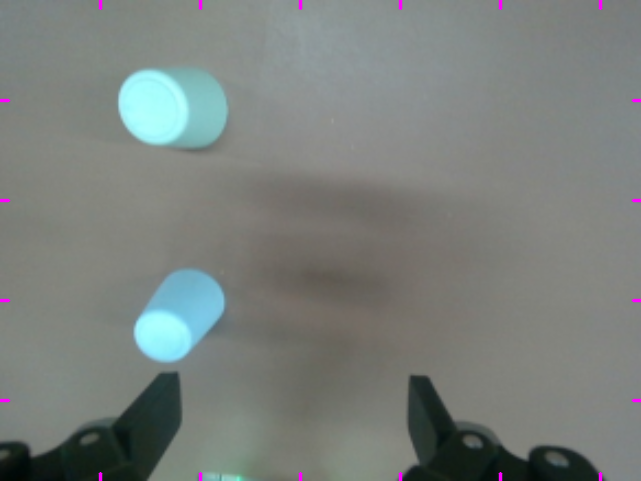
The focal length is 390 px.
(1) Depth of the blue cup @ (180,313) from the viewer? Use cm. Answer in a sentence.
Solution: The blue cup @ (180,313) is at a depth of 37.5 cm.
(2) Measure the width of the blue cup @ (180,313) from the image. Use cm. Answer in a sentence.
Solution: Width-wise, the blue cup @ (180,313) comes in at 6.6 cm.
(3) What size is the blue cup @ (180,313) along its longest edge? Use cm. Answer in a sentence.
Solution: Measured end to end, the blue cup @ (180,313) is approximately 10.1 cm.
